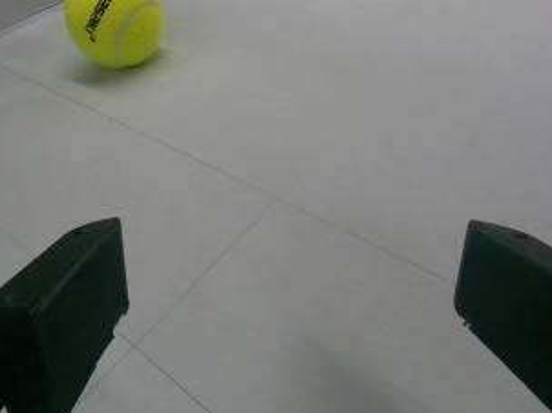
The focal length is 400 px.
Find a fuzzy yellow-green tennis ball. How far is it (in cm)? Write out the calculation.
Location: (116, 26)
Edges: (70, 33), (161, 33)
Size in pixels = 161 - 70 = 91 px
True size ~ 6.1 cm
Distance from the camera = focal length * true size / size in pixels = 400 * 6.1 / 91 = 26.8 cm
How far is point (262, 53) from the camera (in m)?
0.297
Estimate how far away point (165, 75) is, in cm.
28.9
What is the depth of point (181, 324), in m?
0.158
